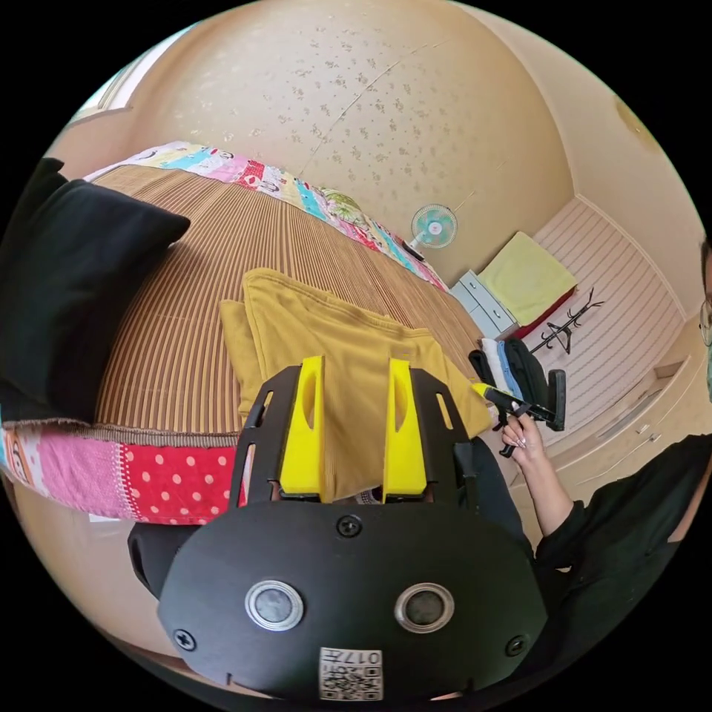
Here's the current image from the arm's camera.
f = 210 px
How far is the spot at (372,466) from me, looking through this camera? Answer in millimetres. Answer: 295
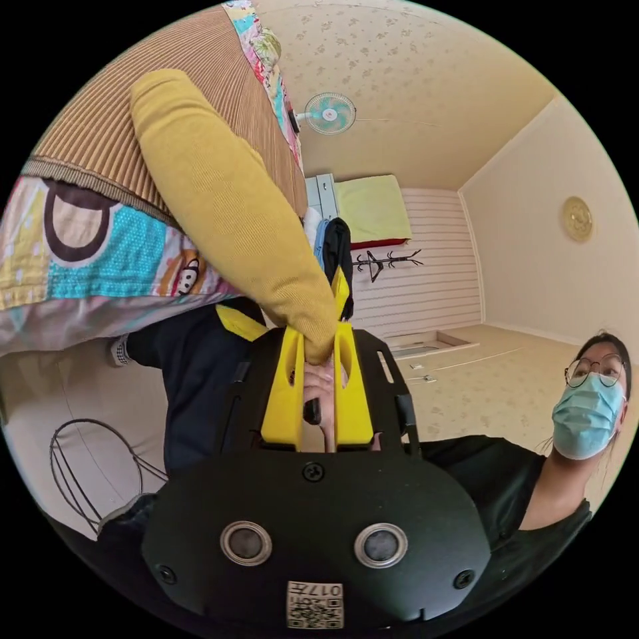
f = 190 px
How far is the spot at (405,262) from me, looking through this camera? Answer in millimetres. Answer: 3004
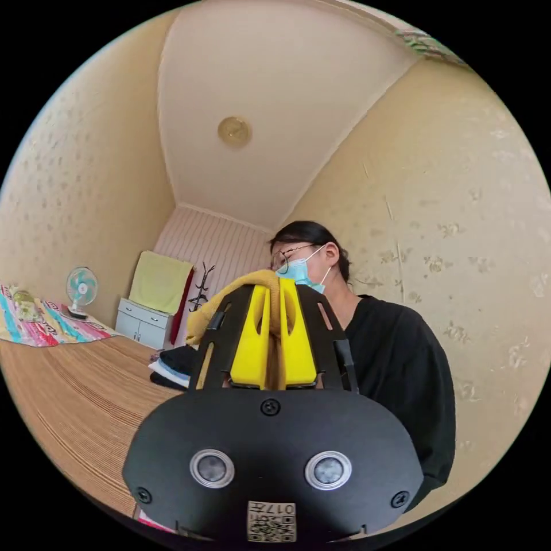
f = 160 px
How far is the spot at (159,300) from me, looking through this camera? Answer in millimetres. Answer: 2626
